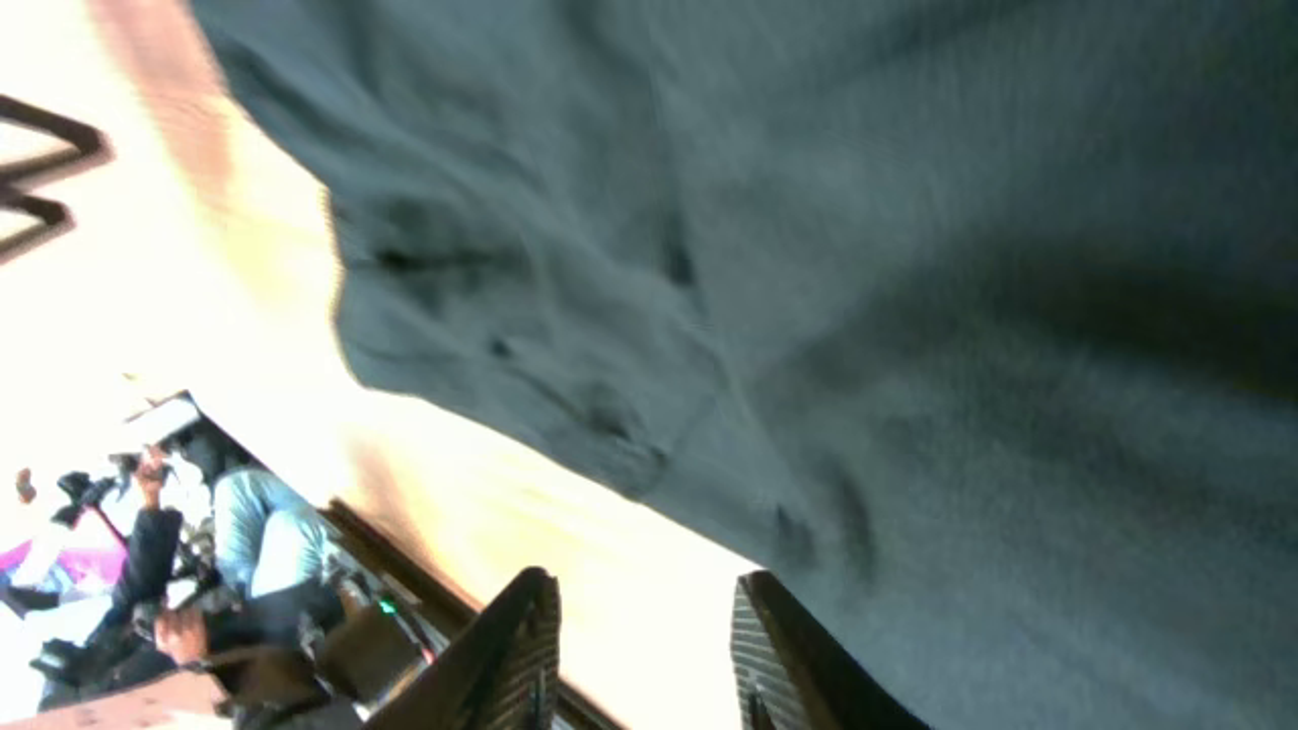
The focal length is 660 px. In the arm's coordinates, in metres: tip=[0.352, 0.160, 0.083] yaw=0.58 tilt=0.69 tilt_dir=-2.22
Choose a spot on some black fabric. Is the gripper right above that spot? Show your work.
Black fabric: pixel (840, 256)
Going straight down, the gripper lands at: (890, 325)
Offset right in the picture ~ -0.014 m
Offset up in the picture ~ 0.013 m
Picture right, in the arm's axes = (cos(yaw), sin(yaw)) = (cos(0.58), sin(0.58)) = (0.836, 0.548)
Picture up, in the arm's axes = (-sin(yaw), cos(yaw)) = (-0.548, 0.836)
Move = offset right * picture right + offset up * picture up = -0.014 * (0.836, 0.548) + 0.013 * (-0.548, 0.836) = (-0.019, 0.003) m
Goal = tip + move = (0.352, 0.160) + (-0.019, 0.003) = (0.333, 0.163) m
Length of the move = sqrt((-0.019)**2 + 0.003**2) = 0.019 m
Lined up (within 0.02 m)? 0.019 < 0.02, so yes
